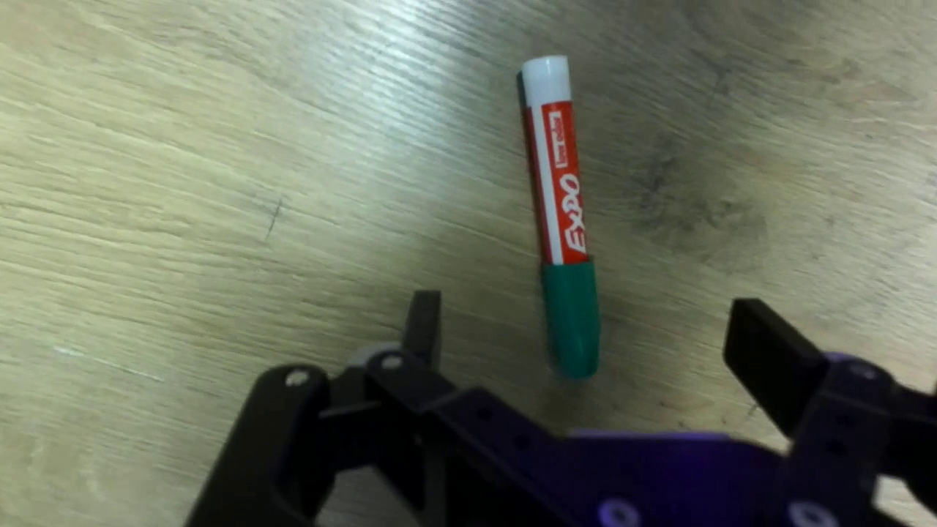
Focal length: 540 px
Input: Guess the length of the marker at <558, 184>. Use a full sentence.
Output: The span of the marker at <558, 184> along its longest direction is 133 millimetres.
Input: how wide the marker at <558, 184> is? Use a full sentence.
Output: The estimated width of the marker at <558, 184> is 19 millimetres.
